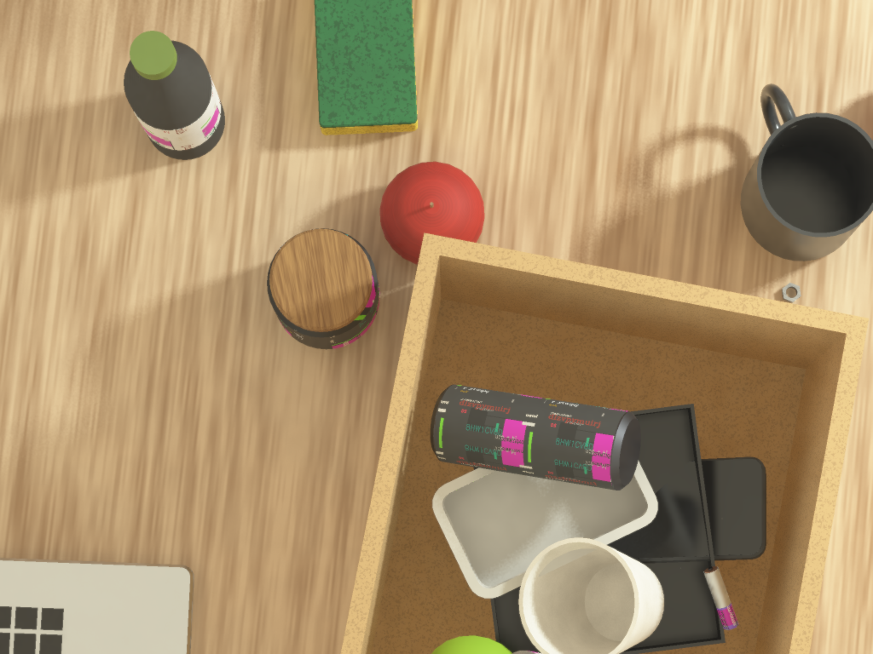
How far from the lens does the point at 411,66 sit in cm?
206.6

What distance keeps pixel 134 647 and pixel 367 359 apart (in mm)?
271

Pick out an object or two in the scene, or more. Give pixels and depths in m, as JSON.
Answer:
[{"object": "can", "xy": [535, 437], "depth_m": 1.850}, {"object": "cup", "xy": [589, 600], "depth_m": 1.939}]

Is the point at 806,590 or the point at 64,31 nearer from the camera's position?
the point at 806,590

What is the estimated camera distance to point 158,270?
6.837 feet

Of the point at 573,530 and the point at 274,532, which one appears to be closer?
the point at 573,530

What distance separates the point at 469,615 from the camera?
2.048 meters

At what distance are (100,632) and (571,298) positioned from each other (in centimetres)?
42.7

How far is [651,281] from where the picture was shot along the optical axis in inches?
73.17

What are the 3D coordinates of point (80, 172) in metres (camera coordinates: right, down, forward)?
(-0.266, -0.116, 2.093)

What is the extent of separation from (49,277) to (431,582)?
1.192 ft

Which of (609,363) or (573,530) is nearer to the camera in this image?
(573,530)

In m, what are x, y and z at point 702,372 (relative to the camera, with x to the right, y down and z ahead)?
(0.196, 0.034, 2.069)

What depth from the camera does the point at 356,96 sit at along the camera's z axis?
2.064 meters

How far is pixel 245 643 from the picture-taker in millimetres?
2049

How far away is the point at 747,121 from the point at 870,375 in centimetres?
21.1

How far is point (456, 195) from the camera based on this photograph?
79.59 inches

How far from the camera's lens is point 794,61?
2.100 m
